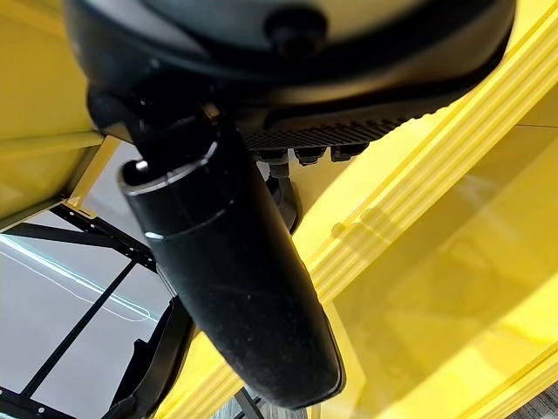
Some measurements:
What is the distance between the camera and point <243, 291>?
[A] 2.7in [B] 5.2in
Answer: A
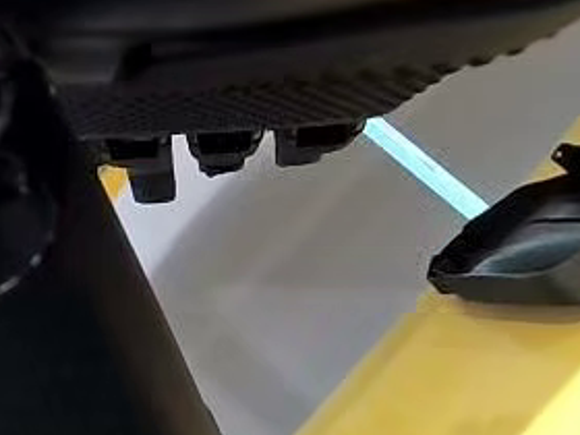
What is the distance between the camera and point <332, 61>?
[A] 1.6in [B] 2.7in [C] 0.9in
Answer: B
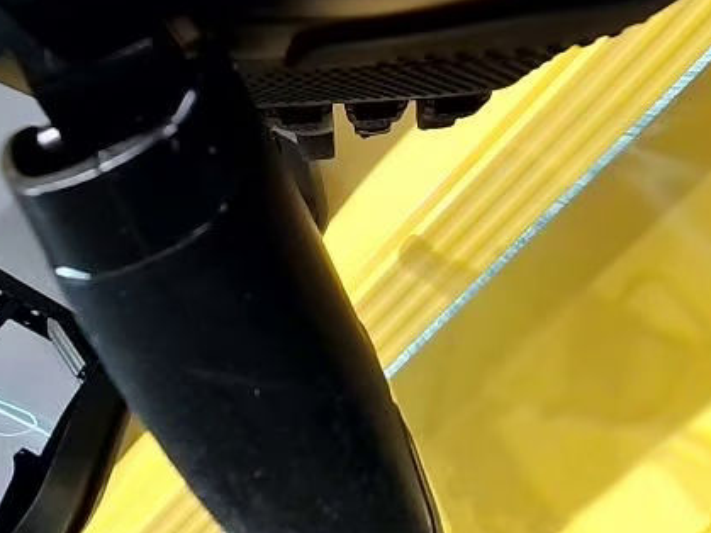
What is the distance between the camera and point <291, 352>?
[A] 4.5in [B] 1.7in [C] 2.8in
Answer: C
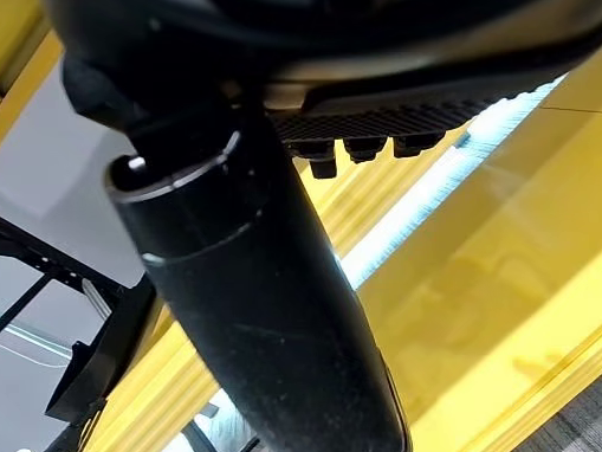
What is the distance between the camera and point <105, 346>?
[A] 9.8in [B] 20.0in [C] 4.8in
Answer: B
